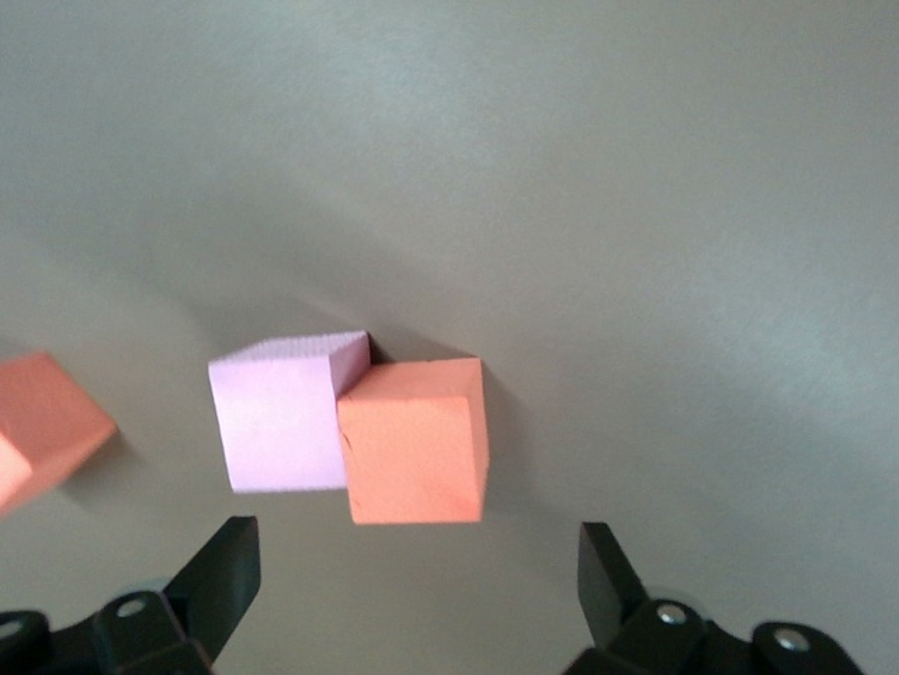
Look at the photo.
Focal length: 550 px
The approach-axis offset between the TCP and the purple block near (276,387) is nine centimetres.
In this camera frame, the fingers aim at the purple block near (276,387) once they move up.
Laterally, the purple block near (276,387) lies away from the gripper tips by seven centimetres left.
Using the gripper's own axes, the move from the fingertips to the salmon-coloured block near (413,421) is one centimetre left, two centimetres up and eight centimetres forward.
